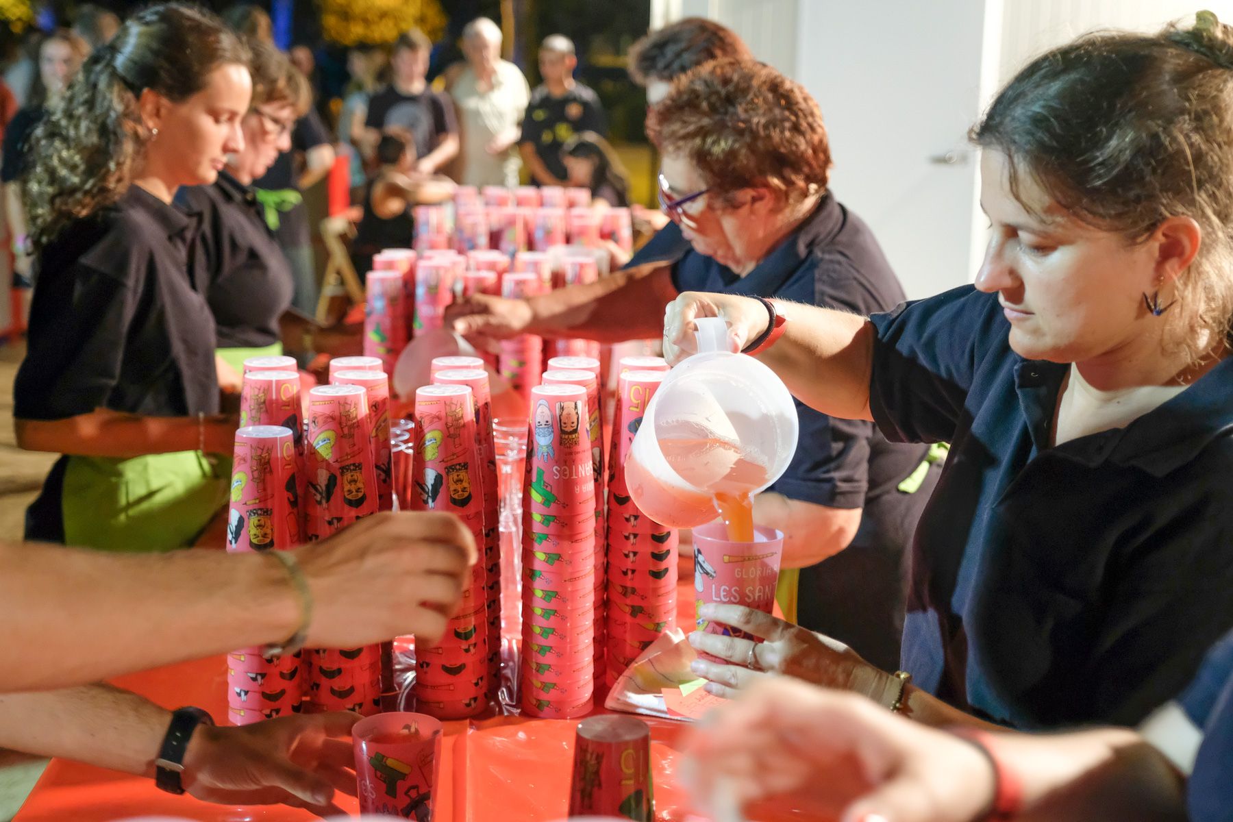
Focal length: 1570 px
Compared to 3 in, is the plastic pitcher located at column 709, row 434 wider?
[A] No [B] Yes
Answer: [B] Yes
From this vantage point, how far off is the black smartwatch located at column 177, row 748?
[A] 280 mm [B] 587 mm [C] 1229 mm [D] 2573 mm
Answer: [C] 1229 mm
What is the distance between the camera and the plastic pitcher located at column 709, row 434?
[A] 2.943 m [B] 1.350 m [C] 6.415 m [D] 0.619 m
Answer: [B] 1.350 m
